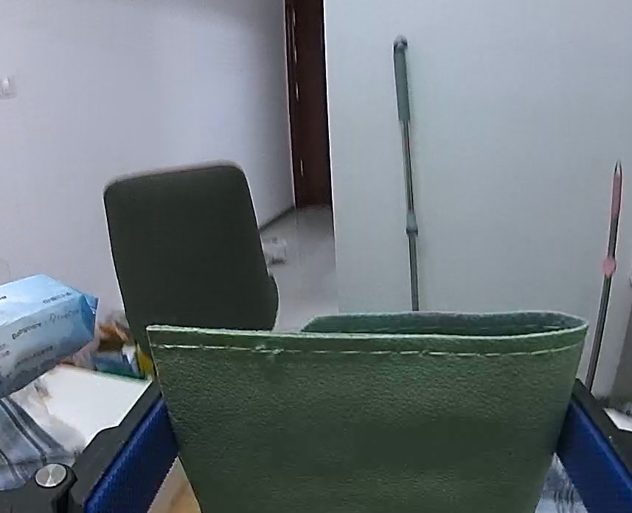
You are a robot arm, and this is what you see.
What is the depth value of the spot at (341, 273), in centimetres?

Approx. 146.0 cm.

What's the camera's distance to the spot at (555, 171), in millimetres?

Approx. 1137 mm.

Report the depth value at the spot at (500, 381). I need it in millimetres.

Approx. 87 mm.

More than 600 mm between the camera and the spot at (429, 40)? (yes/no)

Yes.

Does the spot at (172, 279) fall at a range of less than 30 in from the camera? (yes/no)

No.

